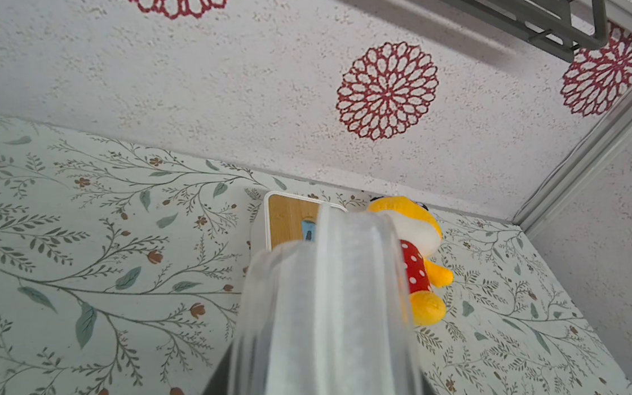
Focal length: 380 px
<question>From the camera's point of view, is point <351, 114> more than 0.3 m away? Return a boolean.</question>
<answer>True</answer>
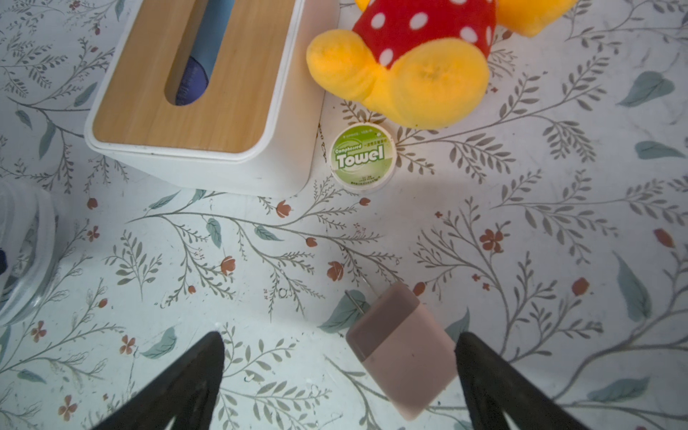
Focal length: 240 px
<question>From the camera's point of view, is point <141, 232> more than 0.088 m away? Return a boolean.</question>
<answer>True</answer>
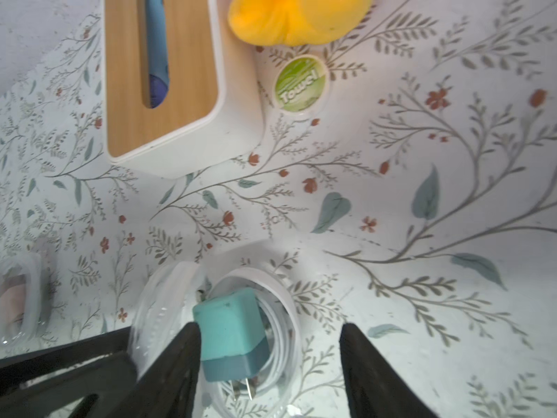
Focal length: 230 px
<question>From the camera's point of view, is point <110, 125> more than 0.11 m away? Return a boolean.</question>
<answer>True</answer>
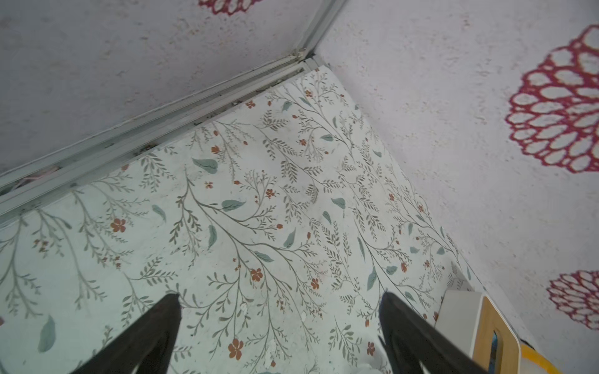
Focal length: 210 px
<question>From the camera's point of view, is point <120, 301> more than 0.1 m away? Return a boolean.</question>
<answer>True</answer>
